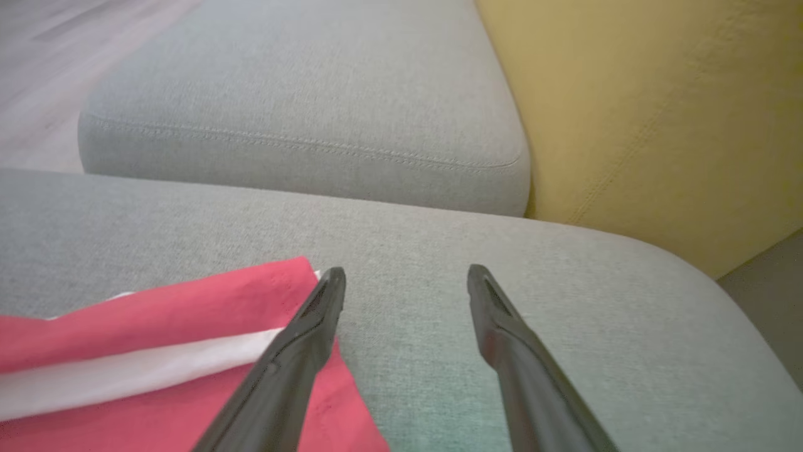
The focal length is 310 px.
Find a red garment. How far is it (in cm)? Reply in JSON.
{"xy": [241, 302], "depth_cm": 12.4}
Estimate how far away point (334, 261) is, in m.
0.193
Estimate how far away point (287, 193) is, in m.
0.238
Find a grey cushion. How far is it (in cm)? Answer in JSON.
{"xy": [335, 98], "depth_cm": 35.1}
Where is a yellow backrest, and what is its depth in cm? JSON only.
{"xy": [656, 82], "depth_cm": 26.1}
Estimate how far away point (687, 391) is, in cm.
17.5
